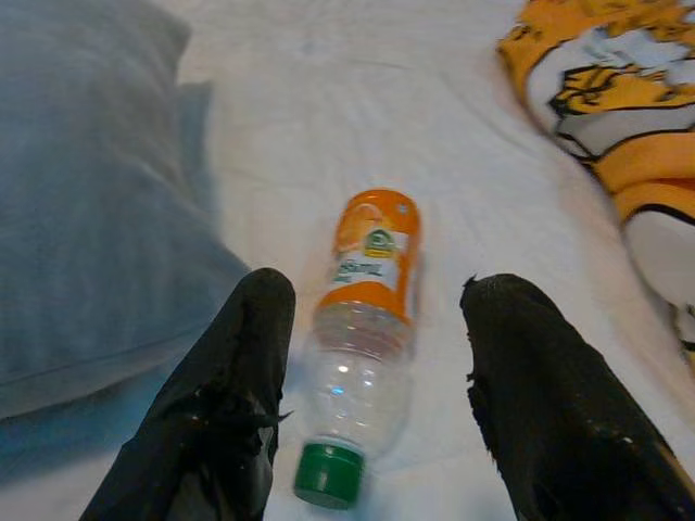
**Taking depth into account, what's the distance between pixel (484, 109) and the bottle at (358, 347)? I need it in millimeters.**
350

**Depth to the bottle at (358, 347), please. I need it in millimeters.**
243

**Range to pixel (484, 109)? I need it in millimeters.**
481

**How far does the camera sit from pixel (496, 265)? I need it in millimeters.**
320

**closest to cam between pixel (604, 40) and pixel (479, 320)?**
pixel (479, 320)

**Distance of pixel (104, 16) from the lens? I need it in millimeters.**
289

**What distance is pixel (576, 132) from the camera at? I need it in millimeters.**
395

